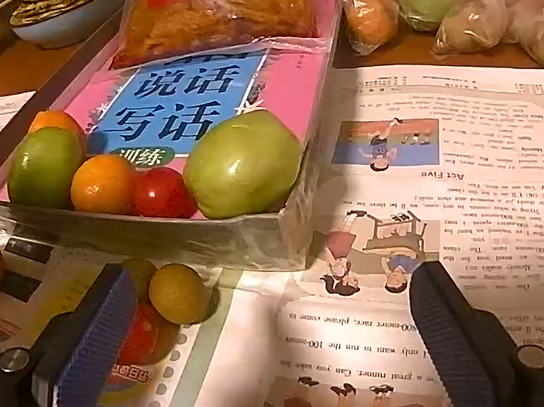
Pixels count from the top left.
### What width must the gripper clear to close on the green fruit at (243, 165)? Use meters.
0.047 m

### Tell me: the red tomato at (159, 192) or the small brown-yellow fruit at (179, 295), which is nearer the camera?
the small brown-yellow fruit

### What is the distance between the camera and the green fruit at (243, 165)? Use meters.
0.164 m

